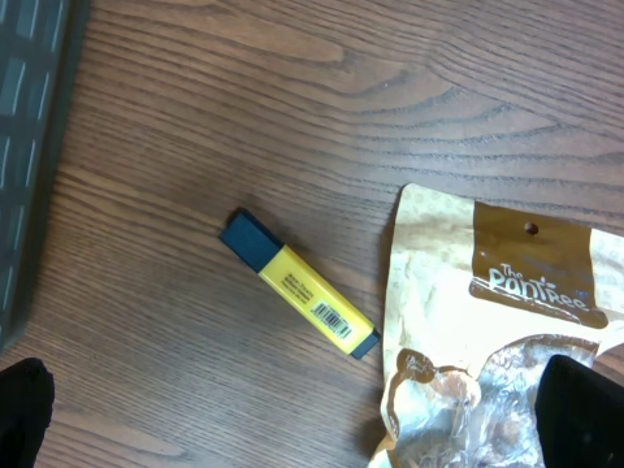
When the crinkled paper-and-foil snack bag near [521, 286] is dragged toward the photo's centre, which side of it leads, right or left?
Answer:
left
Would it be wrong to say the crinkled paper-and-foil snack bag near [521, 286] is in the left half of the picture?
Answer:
yes
